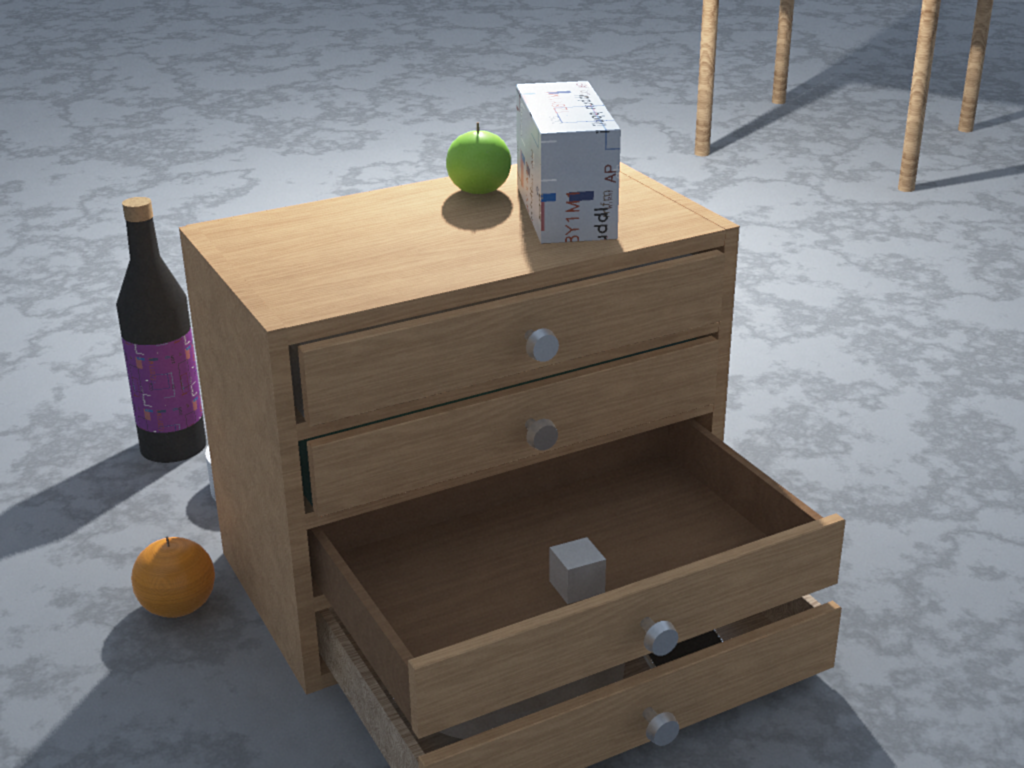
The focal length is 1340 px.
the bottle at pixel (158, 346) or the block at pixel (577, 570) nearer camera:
block
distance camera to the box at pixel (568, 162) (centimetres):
113
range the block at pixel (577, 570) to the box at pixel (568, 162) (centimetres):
34
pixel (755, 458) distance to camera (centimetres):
152
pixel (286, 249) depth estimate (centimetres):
116
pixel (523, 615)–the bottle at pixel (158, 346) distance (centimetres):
58
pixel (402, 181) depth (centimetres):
235
